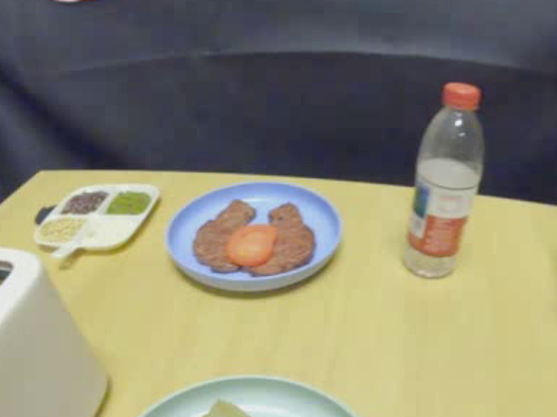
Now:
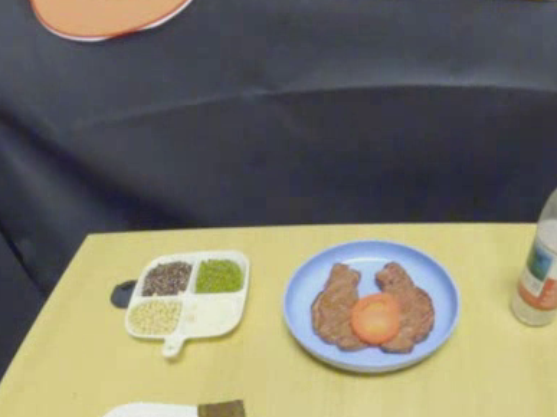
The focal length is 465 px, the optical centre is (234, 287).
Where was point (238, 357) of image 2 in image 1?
[119, 268]
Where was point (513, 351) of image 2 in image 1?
[391, 295]
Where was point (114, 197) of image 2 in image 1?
[74, 142]
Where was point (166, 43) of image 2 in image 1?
[130, 6]
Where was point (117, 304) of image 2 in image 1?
[37, 221]
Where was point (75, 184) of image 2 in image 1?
[41, 126]
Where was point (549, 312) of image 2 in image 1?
[441, 262]
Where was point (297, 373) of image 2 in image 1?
[164, 285]
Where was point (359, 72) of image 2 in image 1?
[298, 38]
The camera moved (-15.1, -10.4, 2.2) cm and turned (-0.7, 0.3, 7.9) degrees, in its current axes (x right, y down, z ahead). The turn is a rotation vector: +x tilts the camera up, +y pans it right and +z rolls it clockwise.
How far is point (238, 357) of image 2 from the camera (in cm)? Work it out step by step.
In image 1: (119, 268)
Lens distortion: too large to triangulate
Estimated depth ~ 52.9 cm
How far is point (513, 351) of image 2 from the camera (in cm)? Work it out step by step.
In image 1: (391, 295)
Lens distortion: too large to triangulate
Estimated depth ~ 45.6 cm
